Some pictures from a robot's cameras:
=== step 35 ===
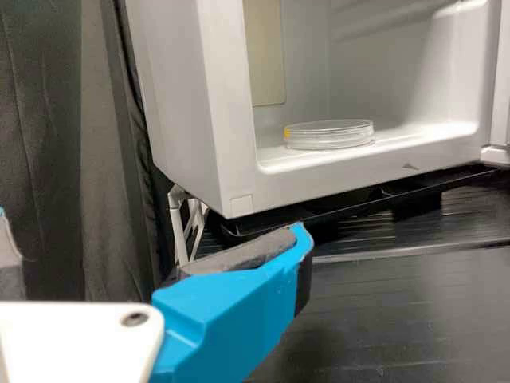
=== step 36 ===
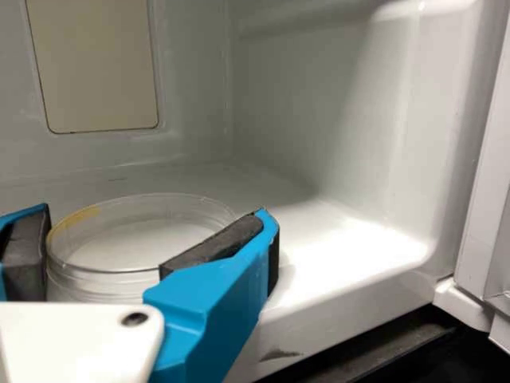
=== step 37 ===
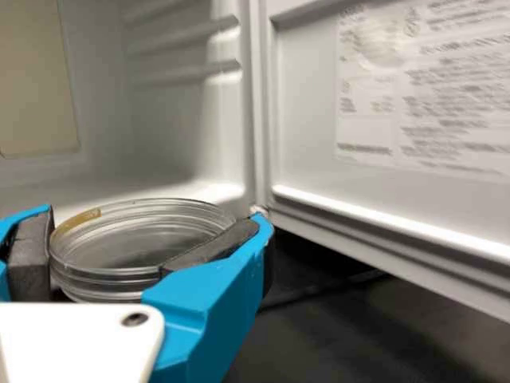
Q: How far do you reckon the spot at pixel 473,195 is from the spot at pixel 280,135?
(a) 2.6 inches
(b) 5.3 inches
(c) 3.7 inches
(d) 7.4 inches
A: (d) 7.4 inches
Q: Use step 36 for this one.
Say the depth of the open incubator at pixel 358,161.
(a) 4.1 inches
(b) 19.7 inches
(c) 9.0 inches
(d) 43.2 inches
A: (c) 9.0 inches
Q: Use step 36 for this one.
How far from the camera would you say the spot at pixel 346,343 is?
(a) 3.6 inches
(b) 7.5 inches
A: (b) 7.5 inches
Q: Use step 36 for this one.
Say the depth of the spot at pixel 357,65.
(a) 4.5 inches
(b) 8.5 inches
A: (b) 8.5 inches
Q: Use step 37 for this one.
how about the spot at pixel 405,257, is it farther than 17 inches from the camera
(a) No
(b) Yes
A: (a) No
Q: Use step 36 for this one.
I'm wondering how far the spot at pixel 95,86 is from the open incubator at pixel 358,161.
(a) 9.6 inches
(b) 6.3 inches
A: (a) 9.6 inches
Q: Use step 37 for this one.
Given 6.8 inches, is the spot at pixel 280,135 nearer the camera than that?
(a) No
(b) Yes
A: (a) No
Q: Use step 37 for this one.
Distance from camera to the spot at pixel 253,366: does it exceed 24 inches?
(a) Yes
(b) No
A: (b) No
